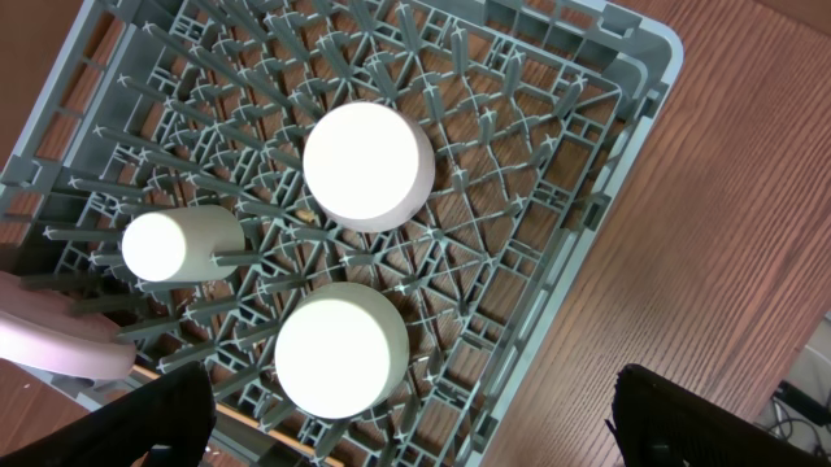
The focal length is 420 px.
11 cm forward along the gripper axis — would that still leave it short of the wooden stick? -> yep
Could you tell me how far to the left or right the wooden stick is from the fingers? Give it in cm. Roughly is fine. -> 16 cm left
vertical offset of the wooden stick from the tool axis in the gripper's frame? Give it in cm. Roughly is fine. -> 27 cm down
